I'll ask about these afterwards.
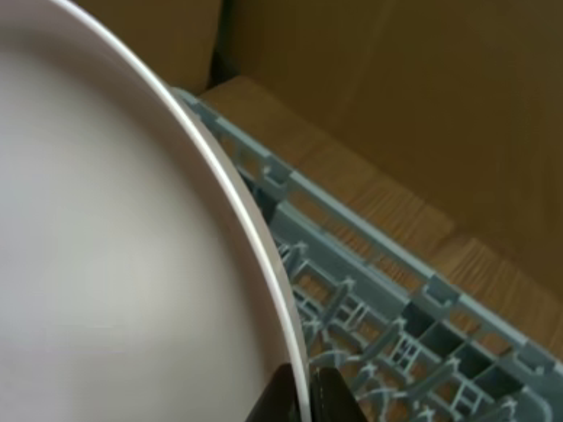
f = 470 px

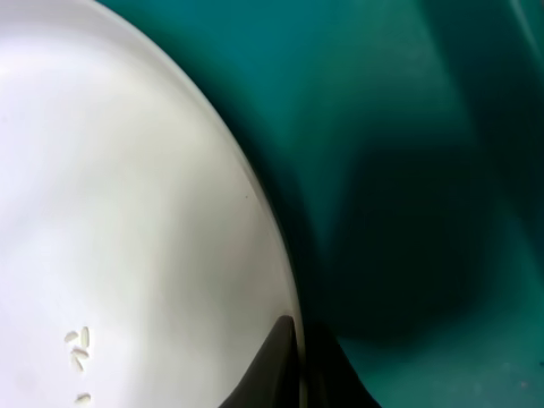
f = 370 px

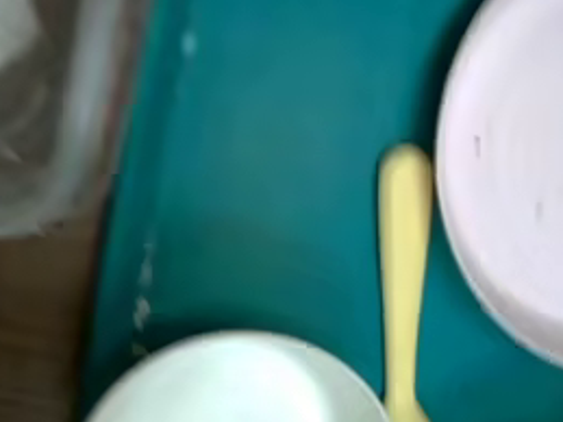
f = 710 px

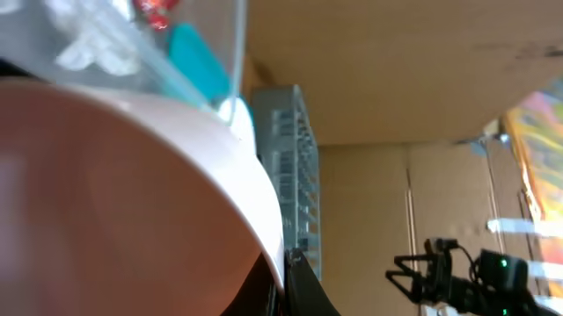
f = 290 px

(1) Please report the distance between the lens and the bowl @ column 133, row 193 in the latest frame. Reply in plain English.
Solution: 11.7 cm from the camera.
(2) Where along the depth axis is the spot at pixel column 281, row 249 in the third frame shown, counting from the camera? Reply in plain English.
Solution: About 29.4 cm.
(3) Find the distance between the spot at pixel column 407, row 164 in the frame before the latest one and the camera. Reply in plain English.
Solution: About 29.8 cm.
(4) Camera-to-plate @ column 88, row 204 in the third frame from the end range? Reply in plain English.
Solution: Looks like 11.9 cm.
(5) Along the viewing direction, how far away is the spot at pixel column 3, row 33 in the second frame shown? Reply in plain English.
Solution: Roughly 11.6 cm.
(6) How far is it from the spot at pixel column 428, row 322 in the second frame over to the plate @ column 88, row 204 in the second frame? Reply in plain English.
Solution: 10.5 cm
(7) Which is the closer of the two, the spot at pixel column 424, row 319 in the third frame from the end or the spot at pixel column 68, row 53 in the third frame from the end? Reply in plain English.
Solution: I'd say the spot at pixel column 424, row 319 in the third frame from the end.
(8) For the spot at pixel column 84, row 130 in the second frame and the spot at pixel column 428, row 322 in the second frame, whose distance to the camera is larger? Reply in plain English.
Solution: The spot at pixel column 84, row 130 in the second frame is farther.
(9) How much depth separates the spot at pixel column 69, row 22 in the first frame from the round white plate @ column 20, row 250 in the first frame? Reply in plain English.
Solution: About 2.0 cm further away.
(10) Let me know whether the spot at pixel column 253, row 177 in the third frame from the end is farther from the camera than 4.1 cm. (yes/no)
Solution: yes
